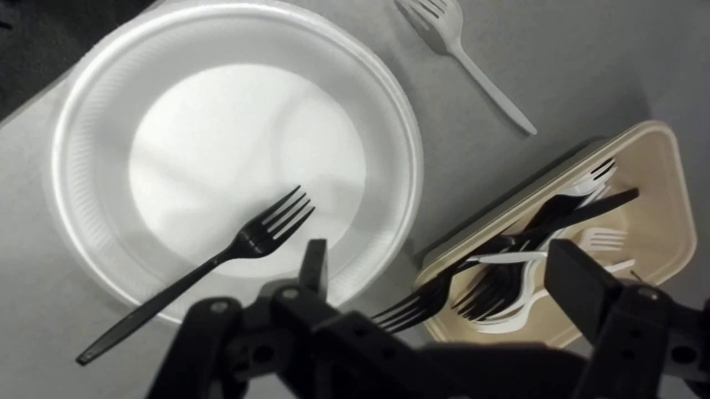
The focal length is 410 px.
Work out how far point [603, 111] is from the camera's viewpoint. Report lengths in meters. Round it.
approximately 0.32 m
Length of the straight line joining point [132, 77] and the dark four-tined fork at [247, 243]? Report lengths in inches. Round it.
approximately 5 in
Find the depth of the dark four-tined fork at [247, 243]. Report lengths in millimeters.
approximately 278 mm
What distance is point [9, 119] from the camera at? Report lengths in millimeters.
approximately 234 mm
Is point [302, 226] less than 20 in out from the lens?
yes
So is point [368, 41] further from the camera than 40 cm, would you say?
no
